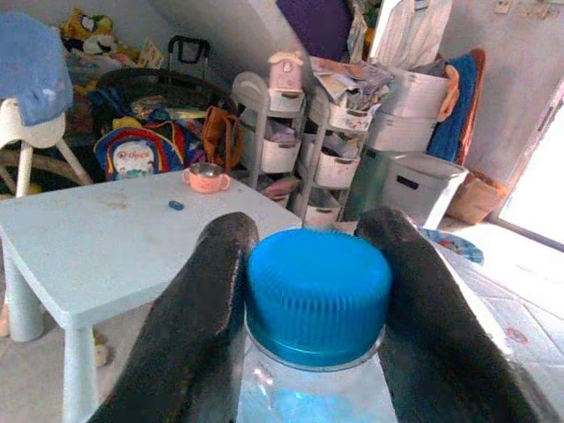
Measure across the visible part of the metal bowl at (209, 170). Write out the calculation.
Actual size ≈ 10.9 cm
Endpoints: (189, 170), (223, 170)
Size in the image = 223 − 189 = 34 px
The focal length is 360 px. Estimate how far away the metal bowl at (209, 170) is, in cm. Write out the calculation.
Depth = focal length × actual size / size in the image = 360 × 10.9 / 34 = 115.4 cm
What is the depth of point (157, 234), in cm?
91.0
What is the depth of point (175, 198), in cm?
108.8
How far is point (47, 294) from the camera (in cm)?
67.3
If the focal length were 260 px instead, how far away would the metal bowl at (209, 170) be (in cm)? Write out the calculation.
Depth = focal length × actual size / size in the image = 260 × 10.9 / 34 = 83.4 cm
